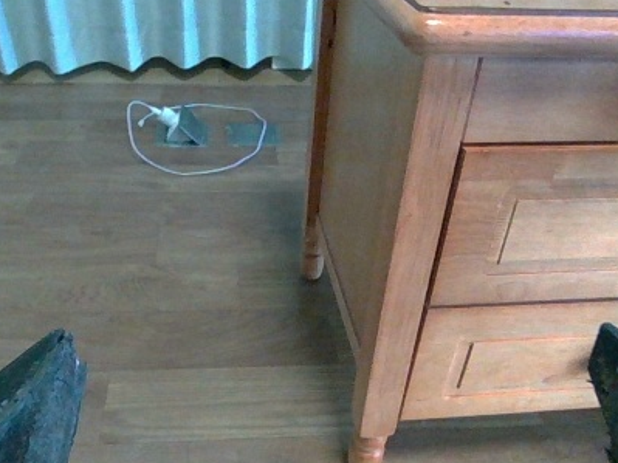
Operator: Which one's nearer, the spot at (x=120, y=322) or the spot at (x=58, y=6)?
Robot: spot at (x=120, y=322)
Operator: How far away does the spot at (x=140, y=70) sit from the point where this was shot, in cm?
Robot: 158.8
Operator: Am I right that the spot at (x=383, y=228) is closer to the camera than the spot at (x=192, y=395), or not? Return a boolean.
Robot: true
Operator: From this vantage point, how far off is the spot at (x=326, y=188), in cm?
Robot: 83.0
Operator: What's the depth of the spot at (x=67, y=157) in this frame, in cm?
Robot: 123.8
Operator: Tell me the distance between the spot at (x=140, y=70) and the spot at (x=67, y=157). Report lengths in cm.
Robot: 44.4
